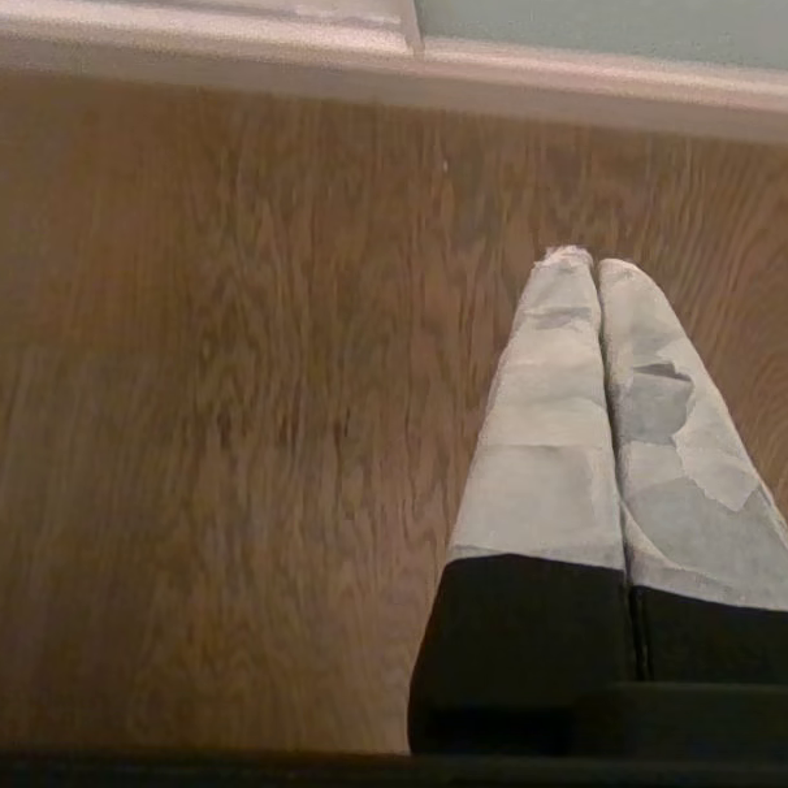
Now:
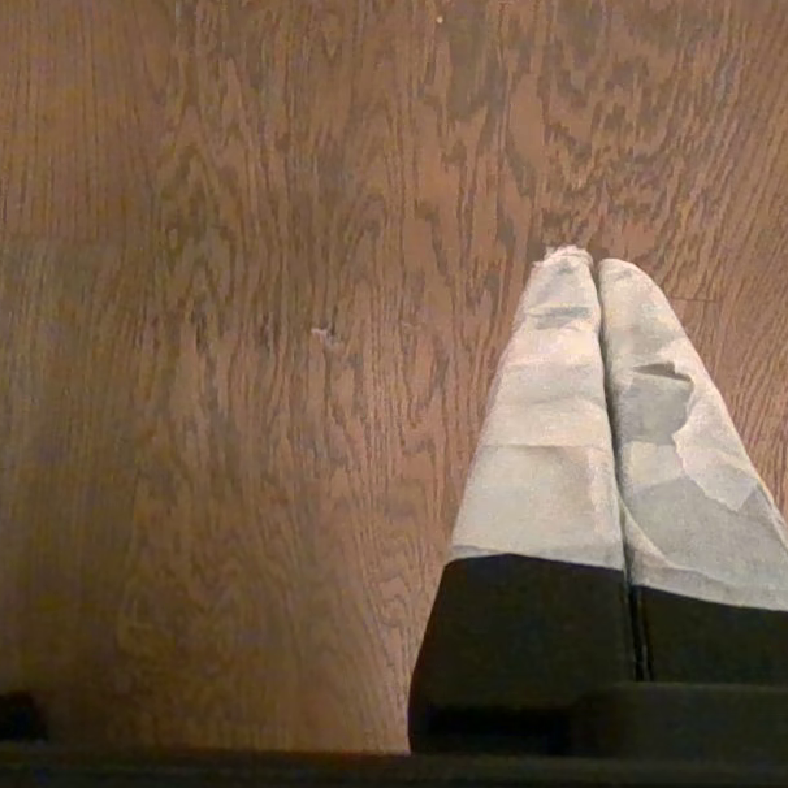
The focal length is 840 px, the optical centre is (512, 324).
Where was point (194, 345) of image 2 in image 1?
[218, 444]
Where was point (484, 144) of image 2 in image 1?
[482, 268]
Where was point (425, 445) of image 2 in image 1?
[428, 536]
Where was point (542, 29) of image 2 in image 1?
[532, 173]
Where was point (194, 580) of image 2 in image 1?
[204, 671]
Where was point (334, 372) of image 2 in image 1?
[345, 469]
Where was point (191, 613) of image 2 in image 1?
[200, 704]
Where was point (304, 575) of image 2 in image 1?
[310, 665]
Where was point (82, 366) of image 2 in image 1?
[115, 463]
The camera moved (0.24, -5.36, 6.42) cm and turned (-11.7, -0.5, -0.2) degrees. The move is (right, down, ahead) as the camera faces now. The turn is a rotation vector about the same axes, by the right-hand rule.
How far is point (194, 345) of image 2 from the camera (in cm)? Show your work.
In image 1: (218, 444)
Lens distortion: small
Corrected for the turn = (218, 444) rotated by (11.7, 0.5, 0.2) degrees = (228, 270)
Parallax in y = 270 − 345 = -75 px
Pixels from centre = 270 − 324 = -54 px
Depth = (focal length × move down − pixels from centre × move ahead) / parallax = (840 × (-5.36) − (-54) × 6.42) / (-75) = (-4502.4 − (-346.68)) / (-75) = -4155.72 / (-75) = 55.4 cm
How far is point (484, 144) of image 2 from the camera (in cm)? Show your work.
In image 1: (482, 268)
Lens distortion: small
Corrected for the turn = (482, 268) rotated by (11.7, 0.5, 0.2) degrees = (489, 91)
Parallax in y = 91 − 144 = -53 px
Pixels from centre = 91 − 324 = -233 px
Depth = (focal length × move down − pixels from centre × move ahead) / parallax = (840 × (-5.36) − (-233) × 6.42) / (-53) = (-4502.4 − (-1495.86)) / (-53) = -3006.54 / (-53) = 56.7 cm
